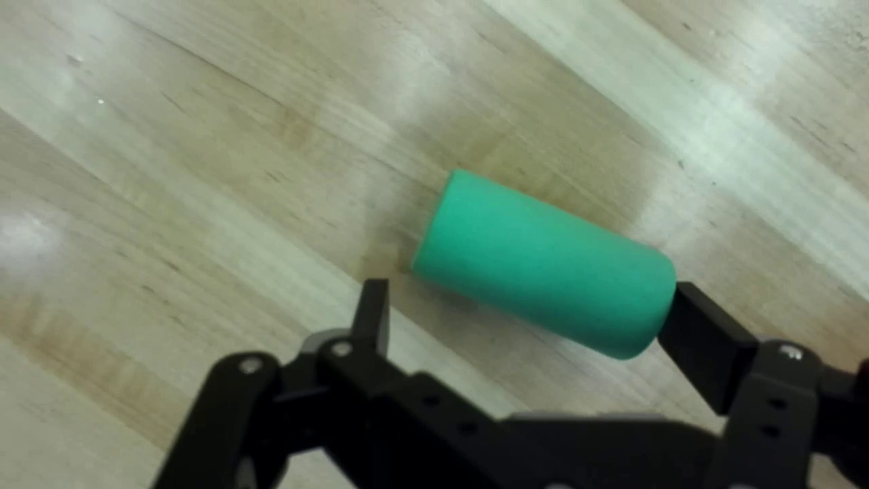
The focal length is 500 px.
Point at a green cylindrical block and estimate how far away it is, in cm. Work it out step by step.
Pixel: (511, 252)
Endpoints: (432, 219), (665, 316)
Span in the image = √((665 - 432)² + (316 - 219)²) = 252 px
Real span ≈ 7.4 cm
Depth = focal length · real span / span in the image = 500 · 7.4 / 252 = 14.7 cm
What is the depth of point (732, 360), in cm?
12.4
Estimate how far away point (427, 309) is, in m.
0.188
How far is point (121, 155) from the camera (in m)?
0.185
